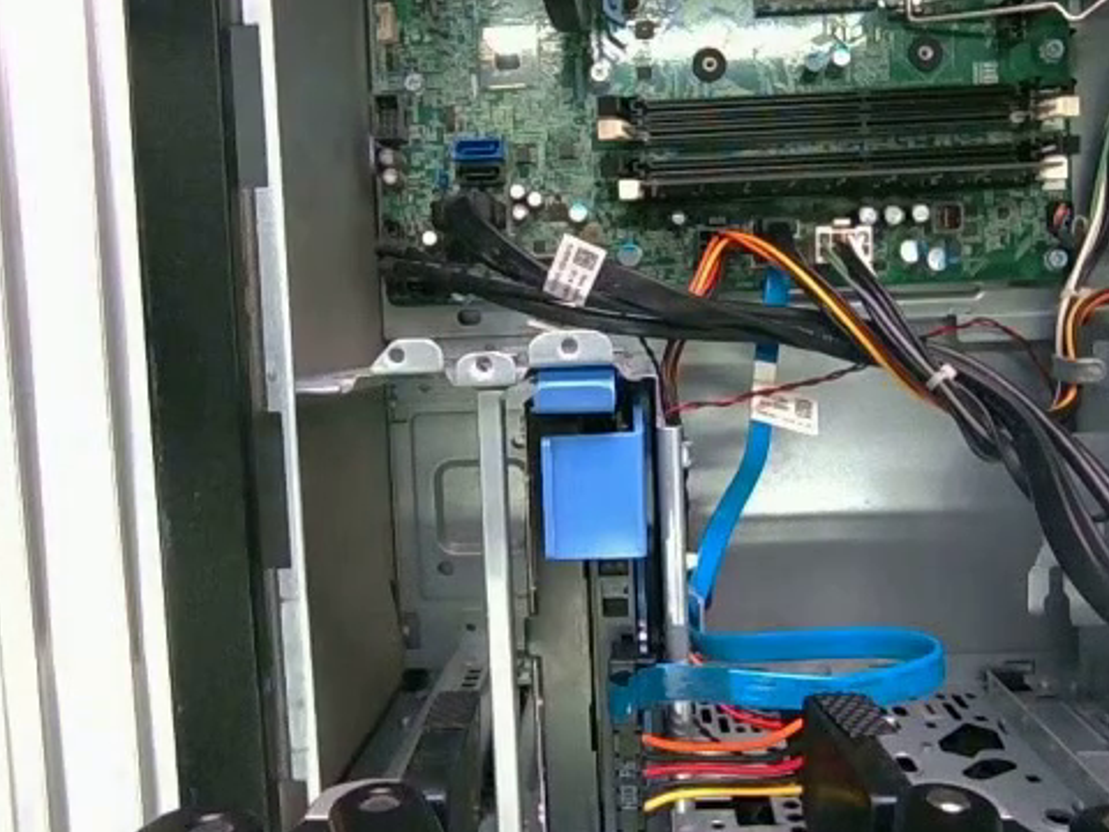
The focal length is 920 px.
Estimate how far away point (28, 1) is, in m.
0.35
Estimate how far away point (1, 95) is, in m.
0.36
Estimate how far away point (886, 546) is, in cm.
34.7
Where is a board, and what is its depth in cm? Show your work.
Location: (470, 61)
Opposite edges: (373, 47), (1070, 47)
Apparent span = 1070 - 373 = 697 px
True span: about 24.4 cm
Depth = focal length * true span / apparent span = 920 * 24.4 / 697 = 32.2 cm
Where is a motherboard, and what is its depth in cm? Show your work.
Location: (645, 40)
Opposite edges: (373, 47), (1070, 47)
Apparent span = 1070 - 373 = 697 px
True span: about 24.4 cm
Depth = focal length * true span / apparent span = 920 * 24.4 / 697 = 32.2 cm
